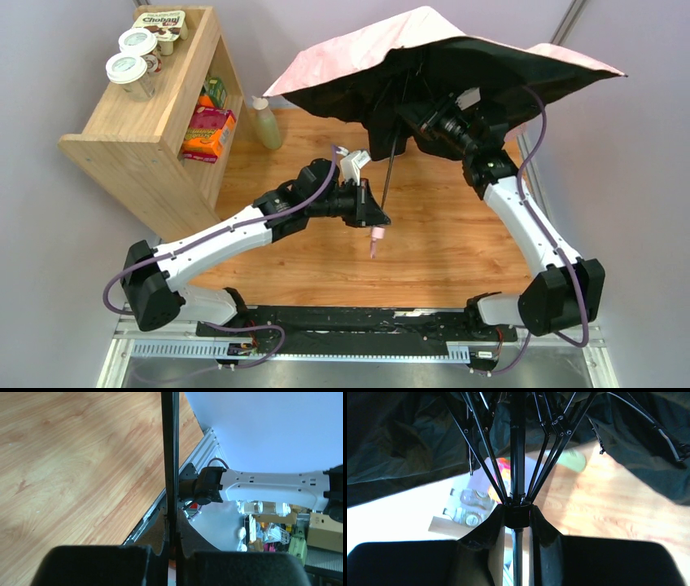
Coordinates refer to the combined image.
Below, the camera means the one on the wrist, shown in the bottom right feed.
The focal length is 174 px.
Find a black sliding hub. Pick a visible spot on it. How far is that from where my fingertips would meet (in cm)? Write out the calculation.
Where the fingertips would meet: pixel (509, 508), depth ≈ 14.9 cm
Black sliding hub: pixel (518, 516), depth ≈ 12.9 cm
Forward = object depth - fingertip depth = 12.9 - 14.9 = -2.0 cm
Right of the fingertips ≈ 0.7 cm
Down from the fingertips ≈ 0.3 cm
Distance = √(forward² + right² + down²) = √((-2.0)² + 0.7² + 0.3²) = 2.1 cm
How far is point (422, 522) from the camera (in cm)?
72.1
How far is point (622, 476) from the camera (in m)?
0.469
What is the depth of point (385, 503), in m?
0.681
